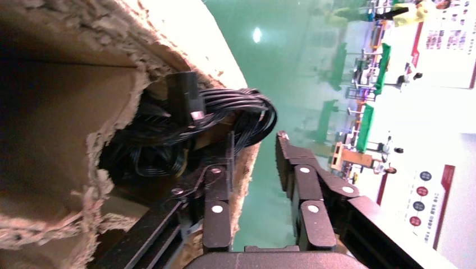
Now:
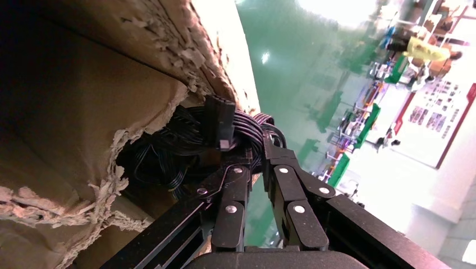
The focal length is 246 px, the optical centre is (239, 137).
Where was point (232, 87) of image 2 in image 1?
[179, 50]
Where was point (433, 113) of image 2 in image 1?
[450, 32]
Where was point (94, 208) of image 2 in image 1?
[82, 216]
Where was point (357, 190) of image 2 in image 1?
[391, 136]
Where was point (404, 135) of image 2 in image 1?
[424, 65]
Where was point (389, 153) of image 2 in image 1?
[414, 87]
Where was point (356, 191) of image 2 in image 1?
[390, 137]
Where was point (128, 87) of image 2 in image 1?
[86, 90]
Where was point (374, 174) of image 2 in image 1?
[405, 115]
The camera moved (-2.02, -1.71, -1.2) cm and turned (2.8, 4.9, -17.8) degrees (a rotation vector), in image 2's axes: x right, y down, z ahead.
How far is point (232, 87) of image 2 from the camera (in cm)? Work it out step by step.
Same point in image 1: (179, 50)
Lens distortion: small
Without the rotation = (179, 50) rotated by (-2.8, -4.9, 17.8) degrees = (186, 44)
Shift in x = 186 - 232 = -46 px
Pixels from centre = 186 - 239 = -53 px
Depth = (focal length · move right - pixels from centre · move ahead) / shift = (246 · (-2.02) - (-53) · (-1.2)) / (-46) = (-496.92 - 63.6) / (-46) = -560.52 / (-46) = 12.2 cm
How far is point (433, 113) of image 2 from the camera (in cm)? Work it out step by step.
Same point in image 1: (450, 32)
Lens distortion: small
Without the rotation = (450, 32) rotated by (-2.8, -4.9, 17.8) degrees = (432, 113)
Shift in x = 432 - 433 = -1 px, too small to triangulate
Depth by eye ≈ 578.6 cm
